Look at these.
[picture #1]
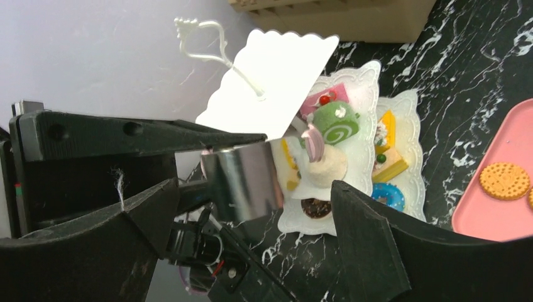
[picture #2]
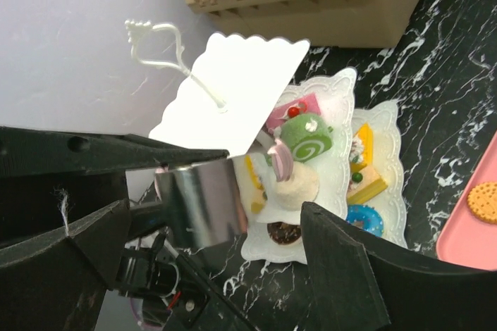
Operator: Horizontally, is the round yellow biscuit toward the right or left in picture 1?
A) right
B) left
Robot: A) right
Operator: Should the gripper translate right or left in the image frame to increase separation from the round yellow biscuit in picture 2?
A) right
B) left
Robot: B) left
